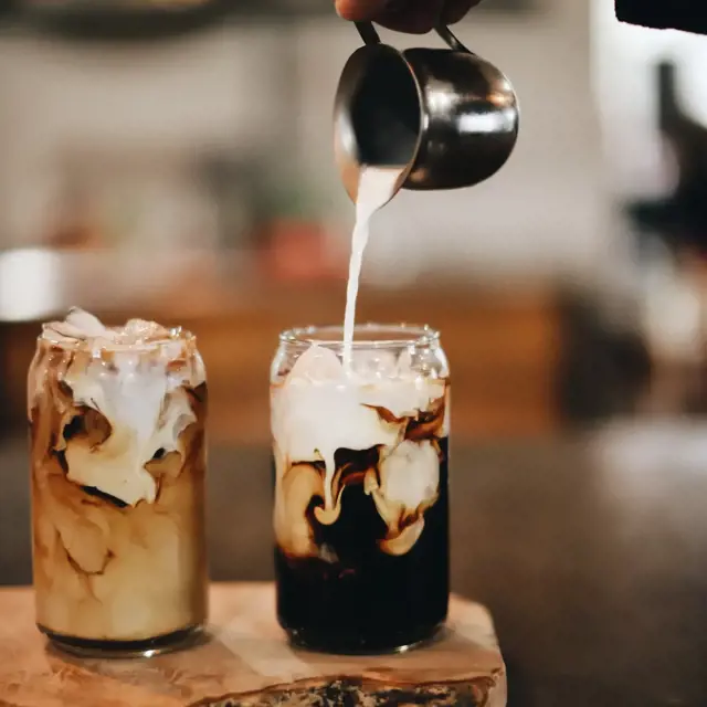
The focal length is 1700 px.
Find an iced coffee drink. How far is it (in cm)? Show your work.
Position in the image: (118, 485)
Endpoints: (112, 329), (122, 651)
Size in the image = sqrt((122 - 112)**2 + (651 - 329)**2) = 322 px
Real size ~ 13.2 cm
Depth = focal length * real size / size in the image = 1700 * 13.2 / 322 = 69.7 cm
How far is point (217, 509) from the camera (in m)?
0.916
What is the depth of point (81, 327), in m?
0.712
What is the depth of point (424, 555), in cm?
70.7
